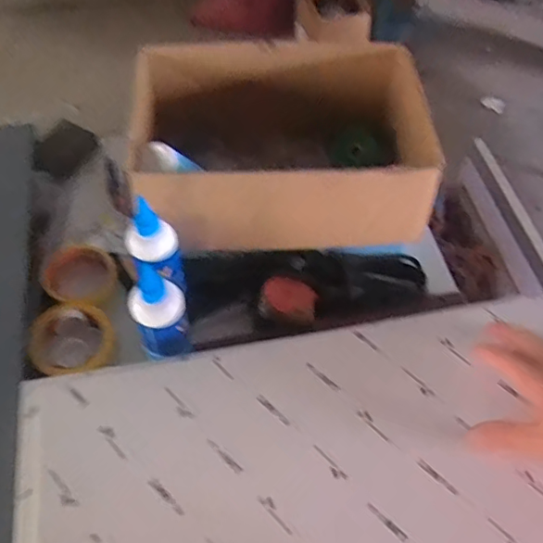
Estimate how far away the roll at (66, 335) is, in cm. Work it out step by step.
Edges: (28, 340), (116, 340)
Actual span ~ 10.8 cm
Span in pixels = 116 - 28 = 88 px
Focal length ~ 540 px
Depth = focal length * actual span / span in pixels = 540 * 10.8 / 88 = 66.3 cm
